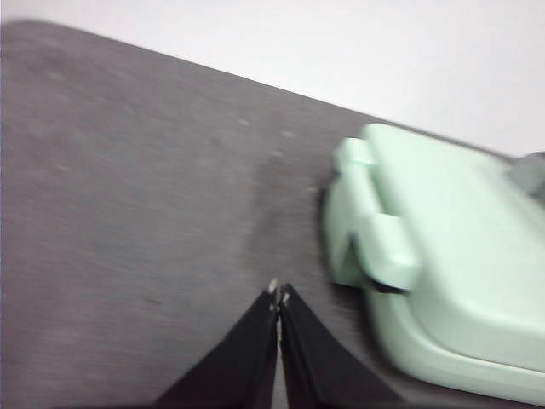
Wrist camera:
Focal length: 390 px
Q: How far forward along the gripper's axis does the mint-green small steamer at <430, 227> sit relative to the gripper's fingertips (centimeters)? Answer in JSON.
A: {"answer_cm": 12.4}
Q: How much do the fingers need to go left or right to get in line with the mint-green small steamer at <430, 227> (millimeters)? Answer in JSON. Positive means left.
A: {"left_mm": -97}
